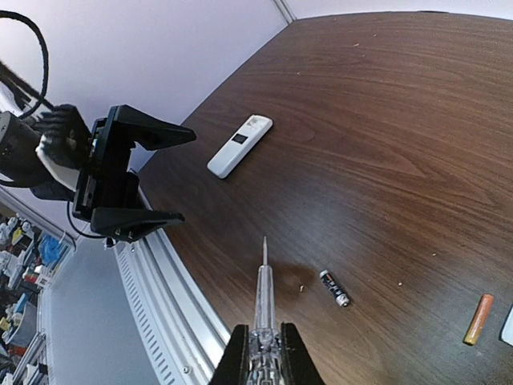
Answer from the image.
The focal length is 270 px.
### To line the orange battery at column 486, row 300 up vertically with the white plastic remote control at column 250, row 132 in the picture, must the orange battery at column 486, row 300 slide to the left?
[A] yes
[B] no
A

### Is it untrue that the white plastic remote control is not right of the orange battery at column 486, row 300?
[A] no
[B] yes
A

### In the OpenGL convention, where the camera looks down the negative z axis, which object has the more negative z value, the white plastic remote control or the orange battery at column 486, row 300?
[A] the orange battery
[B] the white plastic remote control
B

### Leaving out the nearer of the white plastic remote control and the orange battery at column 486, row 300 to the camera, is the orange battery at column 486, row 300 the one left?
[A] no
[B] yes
A

